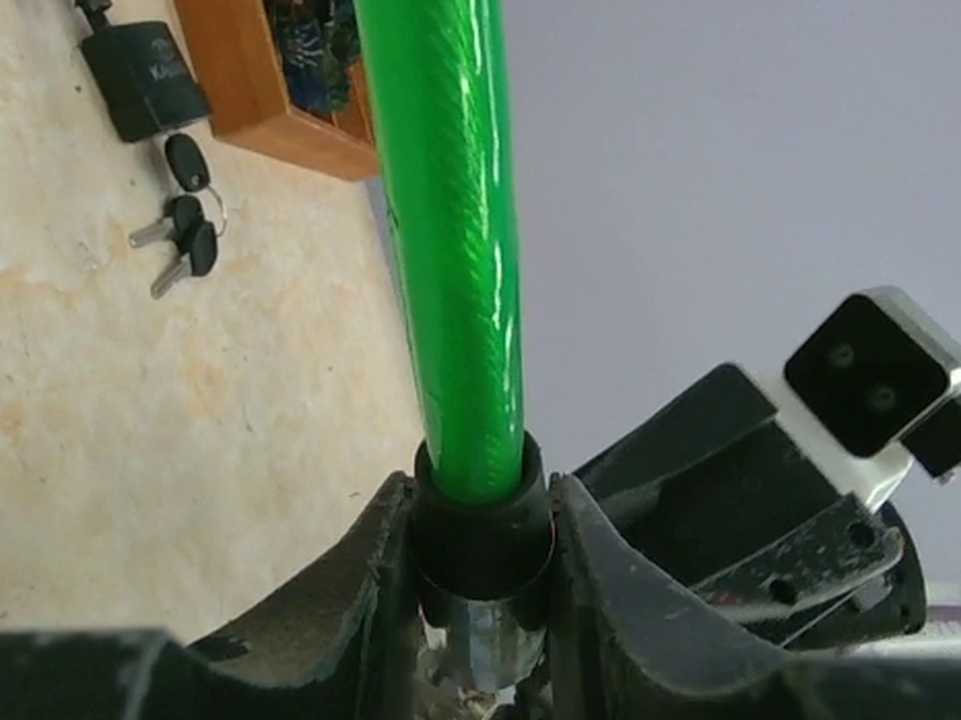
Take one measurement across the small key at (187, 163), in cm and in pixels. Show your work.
Physical size ≈ 2.7 cm
Opposite edges: (173, 134), (199, 188)
Apparent size = sqrt((199 - 173)^2 + (188 - 134)^2) = 60 px
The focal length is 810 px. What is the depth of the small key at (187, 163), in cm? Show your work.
Depth = focal length * physical size / apparent size = 810 * 2.7 / 60 = 36.5 cm
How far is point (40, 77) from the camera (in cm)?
32.4
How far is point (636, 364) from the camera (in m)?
0.79
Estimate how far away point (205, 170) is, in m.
0.40
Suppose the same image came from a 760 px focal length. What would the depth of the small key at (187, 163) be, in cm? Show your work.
Depth = focal length * physical size / apparent size = 760 * 2.7 / 60 = 34.2 cm
